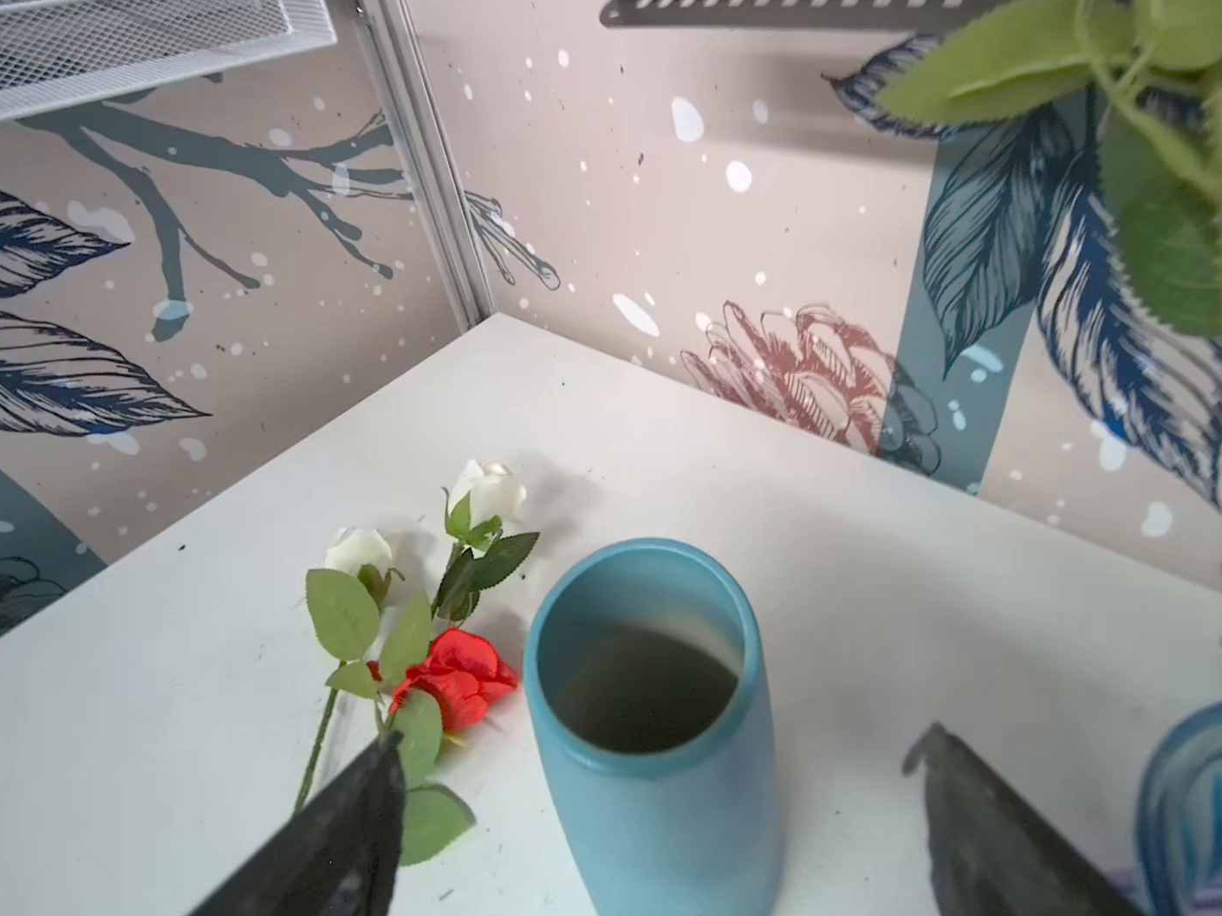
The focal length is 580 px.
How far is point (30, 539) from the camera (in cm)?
51.8
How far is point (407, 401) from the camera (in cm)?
64.4
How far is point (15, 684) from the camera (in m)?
0.432
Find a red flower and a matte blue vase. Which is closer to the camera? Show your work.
Red flower: at (464, 674), depth ≈ 35.2 cm
Matte blue vase: at (666, 815), depth ≈ 15.9 cm
Depths: 15.9 < 35.2
Answer: matte blue vase
